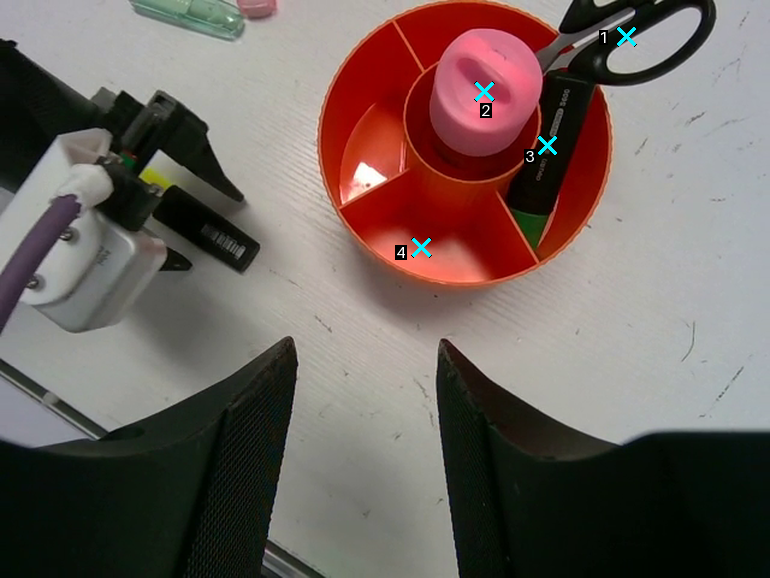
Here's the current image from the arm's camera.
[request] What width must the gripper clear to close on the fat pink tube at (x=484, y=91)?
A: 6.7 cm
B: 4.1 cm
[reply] B: 4.1 cm
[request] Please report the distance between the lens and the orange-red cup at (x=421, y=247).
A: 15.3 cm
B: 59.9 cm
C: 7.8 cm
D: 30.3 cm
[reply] D: 30.3 cm
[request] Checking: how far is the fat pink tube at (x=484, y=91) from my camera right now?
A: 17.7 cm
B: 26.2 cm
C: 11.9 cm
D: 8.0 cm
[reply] A: 17.7 cm
